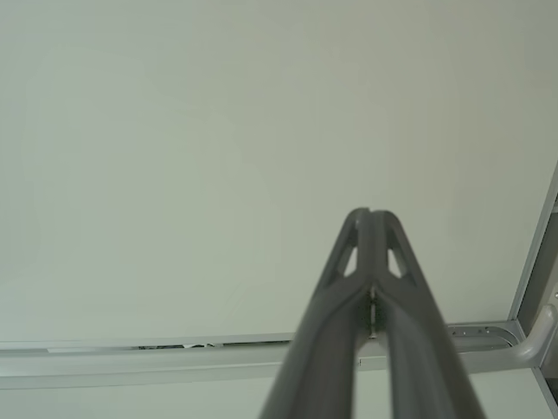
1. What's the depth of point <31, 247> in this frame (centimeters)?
80
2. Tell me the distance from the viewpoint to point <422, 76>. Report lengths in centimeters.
60
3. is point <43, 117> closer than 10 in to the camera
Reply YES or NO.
NO
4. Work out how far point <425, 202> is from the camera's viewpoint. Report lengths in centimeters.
73
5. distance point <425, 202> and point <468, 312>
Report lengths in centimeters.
32
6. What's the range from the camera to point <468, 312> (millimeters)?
880
